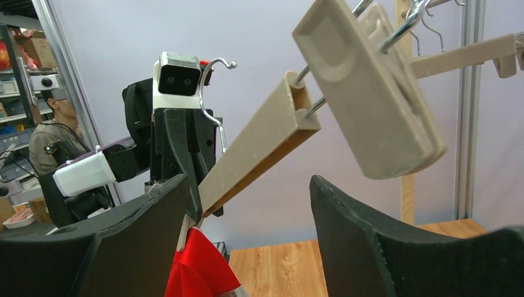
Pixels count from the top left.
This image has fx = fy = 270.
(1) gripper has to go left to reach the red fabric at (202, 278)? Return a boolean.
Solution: true
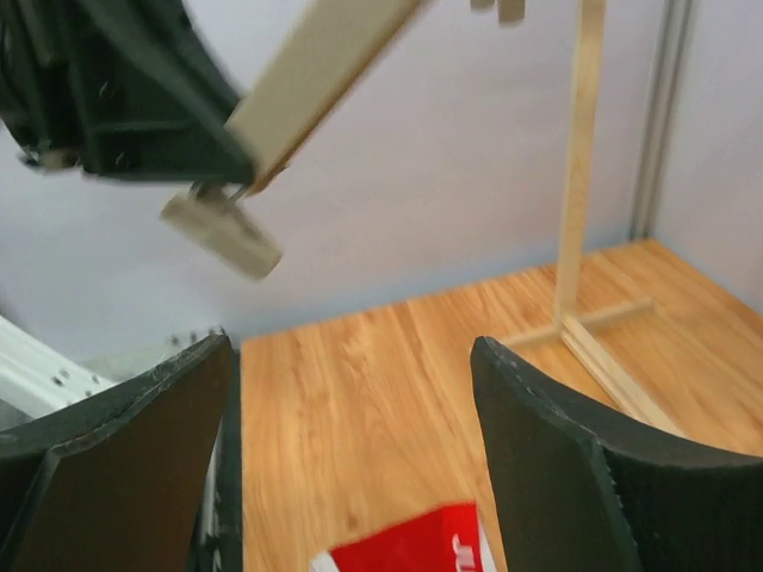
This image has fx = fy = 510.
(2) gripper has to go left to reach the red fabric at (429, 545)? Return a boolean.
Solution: false
